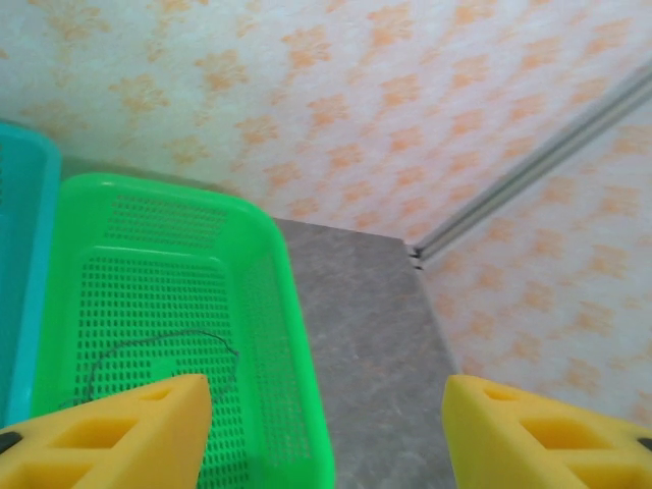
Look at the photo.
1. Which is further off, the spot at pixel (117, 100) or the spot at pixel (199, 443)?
spot at pixel (117, 100)
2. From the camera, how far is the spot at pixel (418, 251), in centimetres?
89.8
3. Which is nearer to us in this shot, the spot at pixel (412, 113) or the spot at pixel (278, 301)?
spot at pixel (278, 301)
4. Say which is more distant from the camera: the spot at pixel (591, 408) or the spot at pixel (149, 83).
spot at pixel (591, 408)
